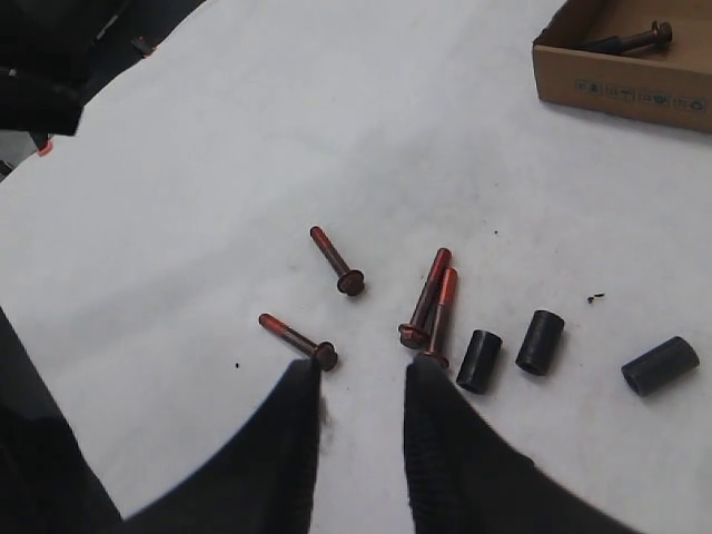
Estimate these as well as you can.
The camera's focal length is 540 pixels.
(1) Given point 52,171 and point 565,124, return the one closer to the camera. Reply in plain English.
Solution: Of point 565,124 and point 52,171, the one nearer the lens is point 565,124.
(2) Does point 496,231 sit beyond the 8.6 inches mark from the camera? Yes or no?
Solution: yes
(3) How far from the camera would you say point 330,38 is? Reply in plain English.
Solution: From the viewpoint of this photo, point 330,38 is 22.0 inches away.
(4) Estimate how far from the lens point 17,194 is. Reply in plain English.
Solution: In camera coordinates, point 17,194 has a depth of 24.2 inches.
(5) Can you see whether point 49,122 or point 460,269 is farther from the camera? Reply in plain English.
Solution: Of point 49,122 and point 460,269, the more remote from the camera is point 460,269.
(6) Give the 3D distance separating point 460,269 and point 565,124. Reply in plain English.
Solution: From point 460,269 to point 565,124 it is 5.4 inches.
